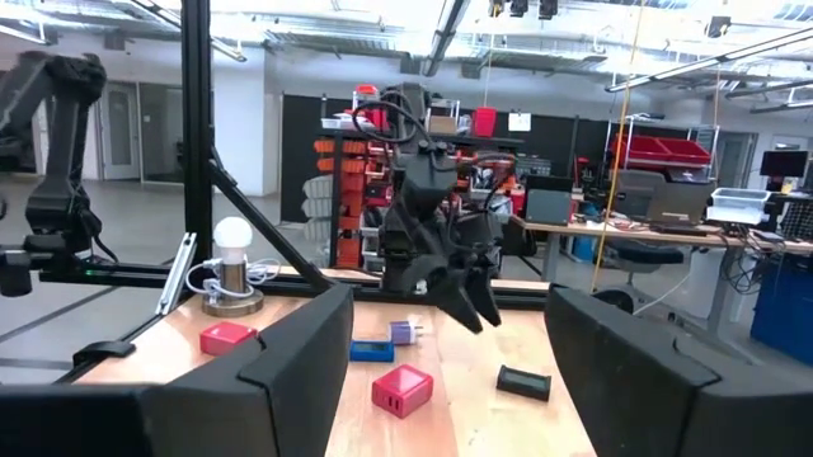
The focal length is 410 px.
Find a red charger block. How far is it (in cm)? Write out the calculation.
Location: (402, 387)
Endpoints: (379, 379), (426, 402)
Span in the image = sqrt((426 - 379)^2 + (402 - 379)^2) = 52 px
Actual span: about 5.8 cm
Distance from the camera = focal length * actual span / span in the image = 410 * 5.8 / 52 = 45.7 cm
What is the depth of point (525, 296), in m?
0.80
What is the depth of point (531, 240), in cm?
425.8
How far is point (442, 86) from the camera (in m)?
5.22
